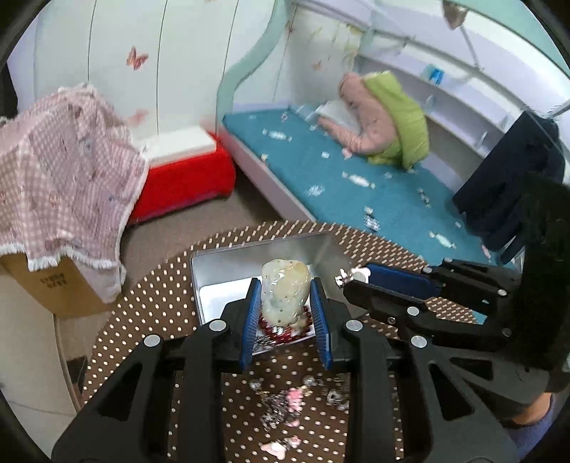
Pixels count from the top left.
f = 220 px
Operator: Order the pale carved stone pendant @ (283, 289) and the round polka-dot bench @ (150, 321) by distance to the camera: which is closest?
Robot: the pale carved stone pendant
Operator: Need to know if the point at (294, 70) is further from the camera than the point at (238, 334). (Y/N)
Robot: Y
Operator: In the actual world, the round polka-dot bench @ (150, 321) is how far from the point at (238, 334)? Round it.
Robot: 17 cm
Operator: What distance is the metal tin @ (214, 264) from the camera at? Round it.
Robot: 19 cm
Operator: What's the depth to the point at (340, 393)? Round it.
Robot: 17 cm
